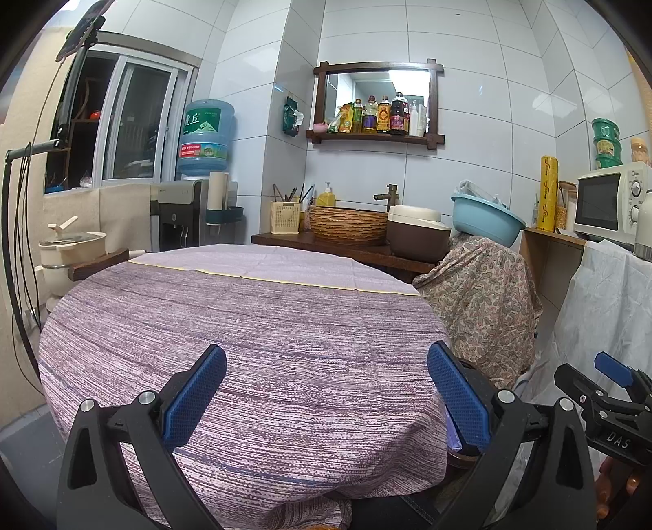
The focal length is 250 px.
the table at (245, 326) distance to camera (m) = 0.338
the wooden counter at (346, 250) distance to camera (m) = 0.938
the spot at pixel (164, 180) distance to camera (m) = 1.083
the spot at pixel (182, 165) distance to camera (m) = 0.975
